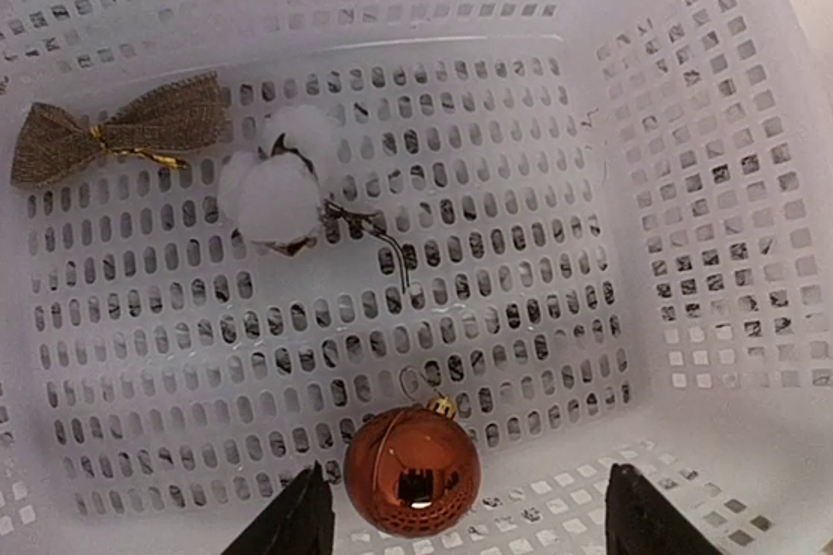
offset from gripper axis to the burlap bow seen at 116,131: left 5.5 inches / up 2.1 inches
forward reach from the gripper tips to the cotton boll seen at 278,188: 3.4 inches
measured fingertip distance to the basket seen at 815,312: 5.5 inches
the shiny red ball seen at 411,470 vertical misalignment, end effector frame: down 1.9 inches
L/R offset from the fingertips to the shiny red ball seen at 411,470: left 0.7 inches
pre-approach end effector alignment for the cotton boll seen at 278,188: left 2.4 inches / up 1.3 inches
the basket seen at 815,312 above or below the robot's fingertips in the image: above
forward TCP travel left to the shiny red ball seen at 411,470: 1.8 inches
